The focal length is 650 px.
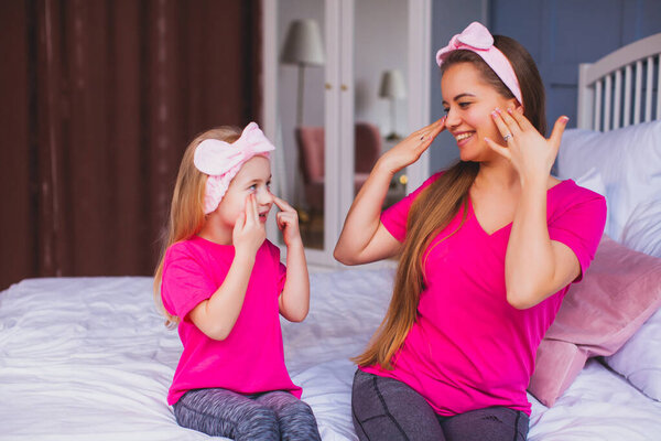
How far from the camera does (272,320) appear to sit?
3.85 ft

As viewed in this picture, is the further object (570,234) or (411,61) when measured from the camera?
(411,61)

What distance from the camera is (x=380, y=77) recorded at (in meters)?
3.16

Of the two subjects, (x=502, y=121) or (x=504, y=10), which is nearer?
(x=502, y=121)

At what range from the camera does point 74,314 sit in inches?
67.0

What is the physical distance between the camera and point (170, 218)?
47.8 inches

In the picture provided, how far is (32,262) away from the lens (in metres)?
3.40

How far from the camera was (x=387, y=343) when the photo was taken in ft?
3.77

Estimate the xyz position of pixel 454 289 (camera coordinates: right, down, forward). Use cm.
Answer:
(21, 12, 109)

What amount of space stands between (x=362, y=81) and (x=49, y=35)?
1619 mm

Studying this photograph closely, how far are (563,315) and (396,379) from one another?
42 cm

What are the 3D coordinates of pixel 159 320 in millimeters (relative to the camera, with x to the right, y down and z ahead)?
(-448, 261, 1697)

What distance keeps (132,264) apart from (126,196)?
0.36 m

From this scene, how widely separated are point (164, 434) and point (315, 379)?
0.36 m

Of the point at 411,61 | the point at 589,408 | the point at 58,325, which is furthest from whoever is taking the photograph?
the point at 411,61

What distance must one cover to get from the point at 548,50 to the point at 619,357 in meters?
2.09

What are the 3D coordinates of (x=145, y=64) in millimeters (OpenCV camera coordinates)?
(-975, -823, 3426)

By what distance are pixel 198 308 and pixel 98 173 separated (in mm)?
2582

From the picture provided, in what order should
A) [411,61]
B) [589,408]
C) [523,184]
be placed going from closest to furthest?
[523,184] → [589,408] → [411,61]

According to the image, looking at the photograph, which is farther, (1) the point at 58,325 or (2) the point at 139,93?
(2) the point at 139,93

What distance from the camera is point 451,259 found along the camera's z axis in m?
1.10

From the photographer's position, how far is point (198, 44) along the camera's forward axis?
352 centimetres

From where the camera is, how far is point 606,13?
2893mm
